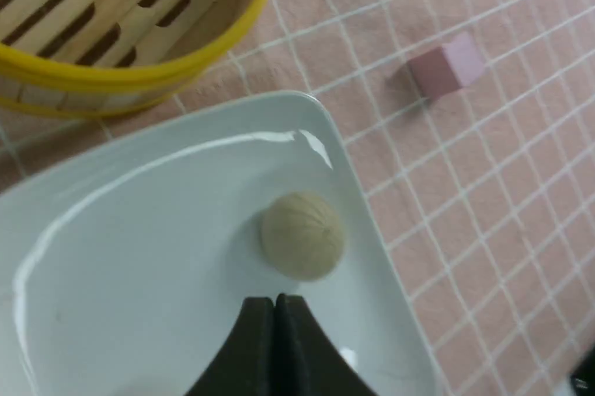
Quick check: width of the pink cube?
Answer:
~34 millimeters
